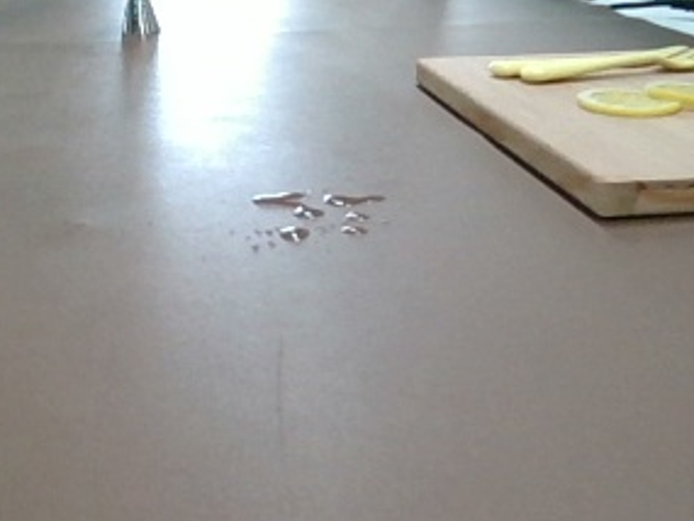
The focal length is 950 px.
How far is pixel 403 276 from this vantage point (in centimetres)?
37.5

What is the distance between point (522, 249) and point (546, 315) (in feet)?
0.224

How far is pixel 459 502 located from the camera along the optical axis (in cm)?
23.4

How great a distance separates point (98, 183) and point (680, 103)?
334mm

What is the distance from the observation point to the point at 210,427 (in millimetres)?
267

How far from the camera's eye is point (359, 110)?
2.142 ft

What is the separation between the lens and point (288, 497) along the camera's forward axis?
0.235 meters

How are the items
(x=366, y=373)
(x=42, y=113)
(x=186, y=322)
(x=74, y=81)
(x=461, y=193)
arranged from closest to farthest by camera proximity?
(x=366, y=373) → (x=186, y=322) → (x=461, y=193) → (x=42, y=113) → (x=74, y=81)

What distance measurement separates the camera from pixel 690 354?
1.028ft

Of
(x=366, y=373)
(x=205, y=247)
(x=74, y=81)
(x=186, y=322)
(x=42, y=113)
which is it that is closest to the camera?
(x=366, y=373)

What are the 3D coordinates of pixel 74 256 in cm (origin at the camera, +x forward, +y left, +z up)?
(39.6, 11.6, 0.1)

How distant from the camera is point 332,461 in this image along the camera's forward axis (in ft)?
0.824

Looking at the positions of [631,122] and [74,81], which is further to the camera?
[74,81]

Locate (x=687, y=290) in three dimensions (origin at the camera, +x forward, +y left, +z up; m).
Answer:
(0.362, -0.127, -0.012)

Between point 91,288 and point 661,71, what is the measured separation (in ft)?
1.520

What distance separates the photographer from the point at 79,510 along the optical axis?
229 mm

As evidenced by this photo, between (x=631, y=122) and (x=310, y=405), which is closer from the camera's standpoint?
(x=310, y=405)

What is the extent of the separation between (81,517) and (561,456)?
128mm

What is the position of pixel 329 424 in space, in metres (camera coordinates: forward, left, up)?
(0.269, 0.005, -0.048)

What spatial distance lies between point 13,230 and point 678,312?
287mm

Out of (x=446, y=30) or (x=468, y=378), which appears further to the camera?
(x=446, y=30)

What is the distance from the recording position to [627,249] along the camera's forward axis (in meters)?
0.404

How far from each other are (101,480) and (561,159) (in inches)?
12.08
